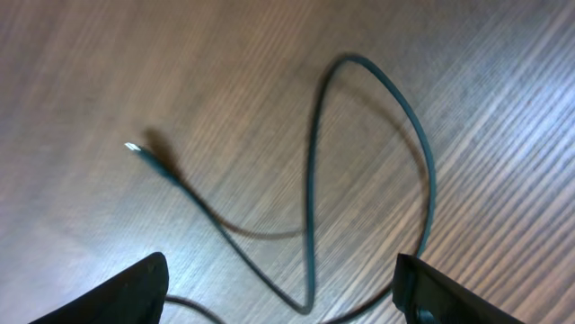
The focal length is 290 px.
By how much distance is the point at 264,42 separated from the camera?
0.18m

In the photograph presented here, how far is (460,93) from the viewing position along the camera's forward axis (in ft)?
0.59

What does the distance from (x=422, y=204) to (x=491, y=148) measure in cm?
5.6

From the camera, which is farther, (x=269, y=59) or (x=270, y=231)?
(x=270, y=231)

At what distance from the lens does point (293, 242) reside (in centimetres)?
20.5

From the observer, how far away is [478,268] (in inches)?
7.88

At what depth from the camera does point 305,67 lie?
18.3 centimetres

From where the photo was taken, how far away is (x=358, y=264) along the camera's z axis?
0.20 m

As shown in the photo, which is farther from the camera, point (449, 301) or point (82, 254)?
point (82, 254)

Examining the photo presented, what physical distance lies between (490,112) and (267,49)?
14.6 centimetres

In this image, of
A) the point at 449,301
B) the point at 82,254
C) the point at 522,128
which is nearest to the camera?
the point at 449,301

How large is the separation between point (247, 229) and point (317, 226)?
0.161ft

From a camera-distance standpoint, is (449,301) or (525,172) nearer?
(449,301)

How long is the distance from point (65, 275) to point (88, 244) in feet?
0.11

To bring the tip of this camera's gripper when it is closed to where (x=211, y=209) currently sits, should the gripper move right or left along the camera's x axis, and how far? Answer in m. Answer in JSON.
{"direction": "left", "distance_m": 0.051}

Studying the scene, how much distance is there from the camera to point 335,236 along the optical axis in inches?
7.96

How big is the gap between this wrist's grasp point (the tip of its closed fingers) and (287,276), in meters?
0.12

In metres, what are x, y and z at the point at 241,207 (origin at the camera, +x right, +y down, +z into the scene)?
(-0.030, 0.032, 0.203)

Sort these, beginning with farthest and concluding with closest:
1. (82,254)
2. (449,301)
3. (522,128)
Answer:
(82,254) > (522,128) > (449,301)

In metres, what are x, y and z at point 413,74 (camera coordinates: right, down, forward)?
(0.080, -0.054, 0.180)

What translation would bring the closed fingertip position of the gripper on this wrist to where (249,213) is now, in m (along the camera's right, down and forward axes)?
(-0.024, 0.002, 0.108)

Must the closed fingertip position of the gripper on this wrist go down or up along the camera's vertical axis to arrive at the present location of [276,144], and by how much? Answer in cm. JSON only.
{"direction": "up", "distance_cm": 4.6}

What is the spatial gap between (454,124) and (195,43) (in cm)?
17.2

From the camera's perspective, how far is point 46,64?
193mm

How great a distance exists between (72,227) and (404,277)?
23.1 centimetres

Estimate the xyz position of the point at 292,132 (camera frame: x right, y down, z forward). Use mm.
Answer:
(5, -19, 191)

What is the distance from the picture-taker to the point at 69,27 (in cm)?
18.7
